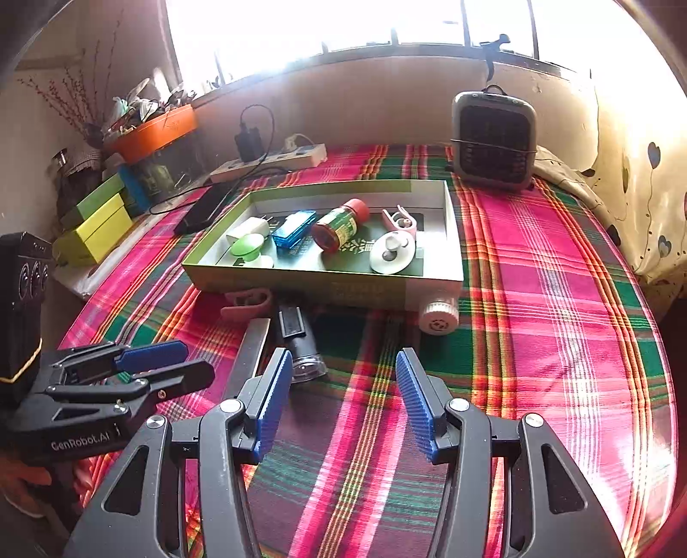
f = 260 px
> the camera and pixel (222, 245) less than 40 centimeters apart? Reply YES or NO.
YES
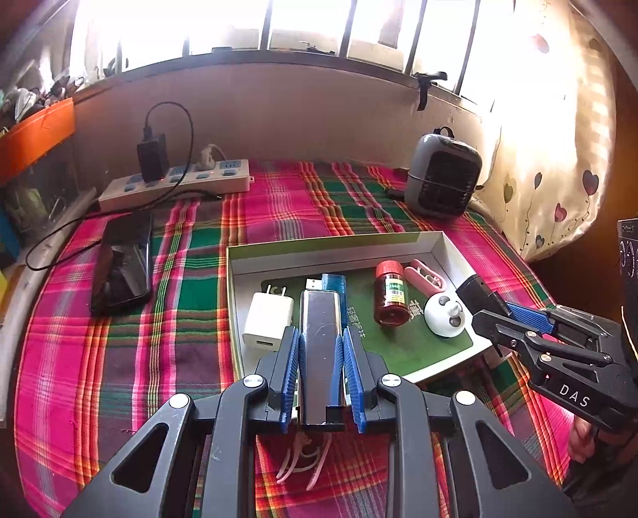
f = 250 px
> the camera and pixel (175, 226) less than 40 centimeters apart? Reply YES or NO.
YES
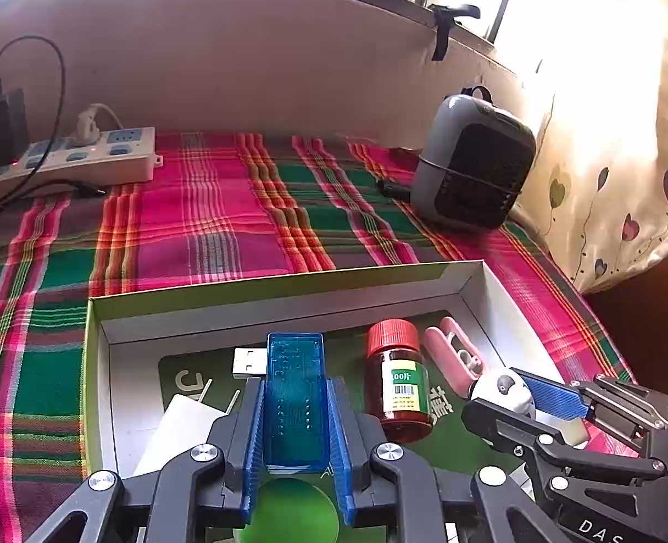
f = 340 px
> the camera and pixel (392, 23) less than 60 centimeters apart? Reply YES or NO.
YES
